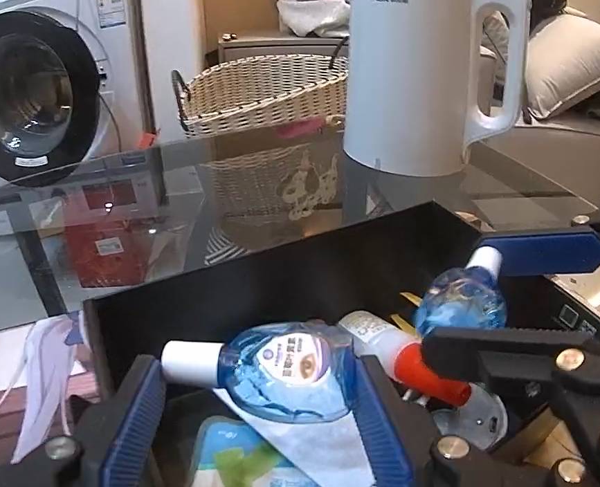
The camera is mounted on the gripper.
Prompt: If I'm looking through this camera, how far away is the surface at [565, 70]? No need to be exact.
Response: ~99 centimeters

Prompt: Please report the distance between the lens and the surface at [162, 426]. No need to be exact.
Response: ~18 centimeters

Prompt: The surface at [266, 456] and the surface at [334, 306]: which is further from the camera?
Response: the surface at [334, 306]

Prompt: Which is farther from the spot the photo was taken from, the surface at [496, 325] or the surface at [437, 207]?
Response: the surface at [437, 207]

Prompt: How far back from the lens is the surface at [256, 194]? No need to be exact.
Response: ~40 centimeters

